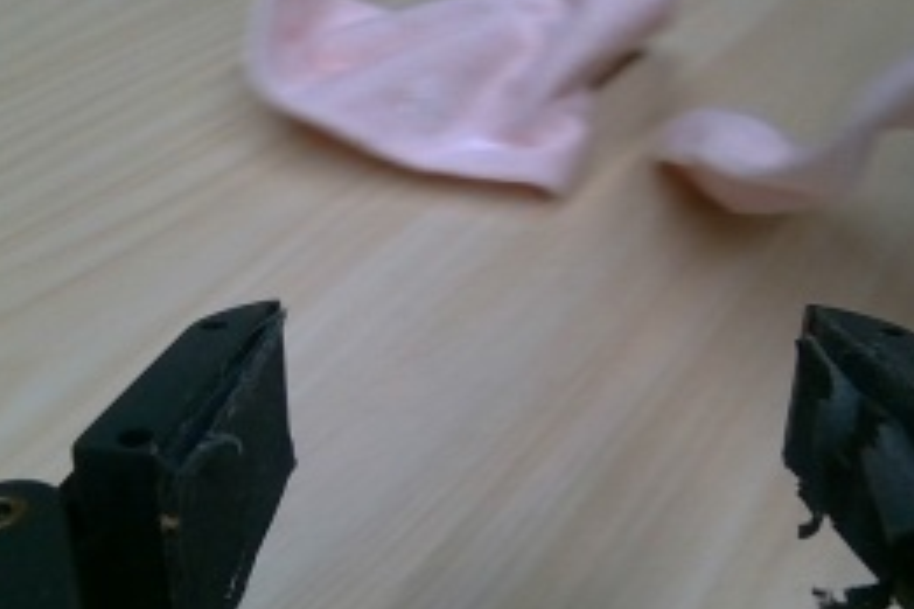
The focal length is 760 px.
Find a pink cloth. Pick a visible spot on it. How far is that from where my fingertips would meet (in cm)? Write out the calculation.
Where the fingertips would meet: pixel (541, 358), depth ≈ 11.2 cm
Pink cloth: pixel (442, 82), depth ≈ 20.2 cm
Forward = object depth - fingertip depth = 20.2 - 11.2 = 9.0 cm
Right of the fingertips ≈ -1.8 cm
Down from the fingertips ≈ -6.8 cm
Total distance = sqrt(forward^2 + right^2 + down^2) = sqrt(9.0^2 + (-1.8)^2 + (-6.8)^2) = 11.4 cm
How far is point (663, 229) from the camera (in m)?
0.201
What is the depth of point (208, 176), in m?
0.196
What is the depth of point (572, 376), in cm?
16.6
